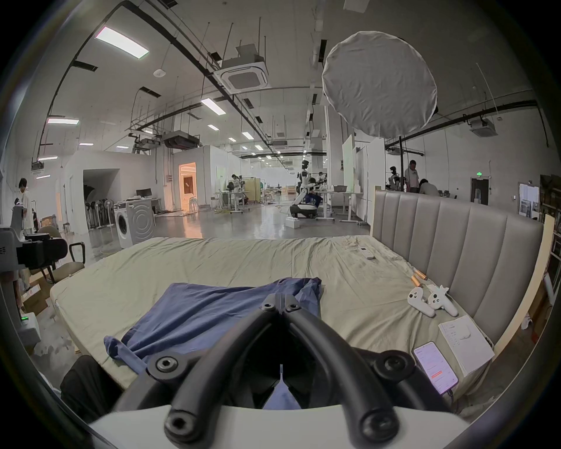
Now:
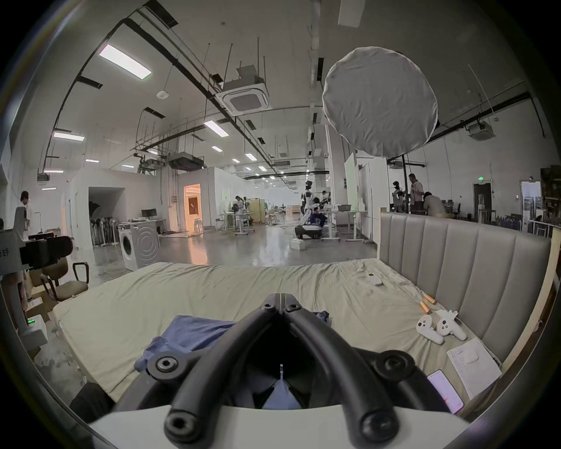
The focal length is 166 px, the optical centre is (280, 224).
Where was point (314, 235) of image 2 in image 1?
[309, 215]
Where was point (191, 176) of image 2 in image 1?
[186, 155]
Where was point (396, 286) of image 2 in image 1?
[388, 260]
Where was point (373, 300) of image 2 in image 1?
[365, 271]
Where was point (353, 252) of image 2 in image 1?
[347, 232]
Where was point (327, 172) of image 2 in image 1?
[324, 153]
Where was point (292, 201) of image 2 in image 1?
[288, 181]
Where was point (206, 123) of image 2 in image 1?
[203, 101]
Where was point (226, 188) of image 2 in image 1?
[222, 166]
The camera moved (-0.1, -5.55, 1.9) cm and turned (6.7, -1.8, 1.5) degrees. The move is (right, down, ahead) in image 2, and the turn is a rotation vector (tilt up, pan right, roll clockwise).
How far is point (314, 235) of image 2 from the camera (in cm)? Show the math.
Same point in image 1: (309, 215)
Lens distortion: small
Corrected for the turn = (309, 215) rotated by (-6.7, 1.8, -1.5) degrees = (314, 234)
Parallax in y = 234 - 235 = -1 px, too small to triangulate
Depth: about 427.3 cm
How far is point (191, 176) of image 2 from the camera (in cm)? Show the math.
Same point in image 1: (186, 155)
Lens distortion: too large to triangulate
Depth: about 716.7 cm
